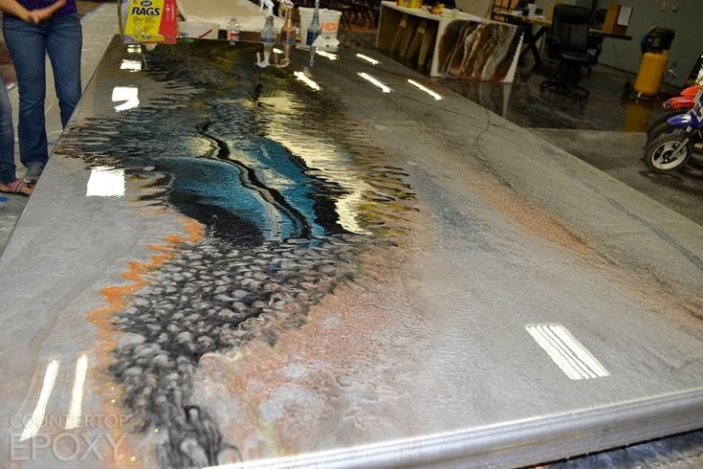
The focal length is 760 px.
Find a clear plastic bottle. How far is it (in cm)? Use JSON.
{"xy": [288, 33], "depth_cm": 432.3}
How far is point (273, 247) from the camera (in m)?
2.596
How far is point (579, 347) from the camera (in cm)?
246.5
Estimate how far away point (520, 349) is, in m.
2.440
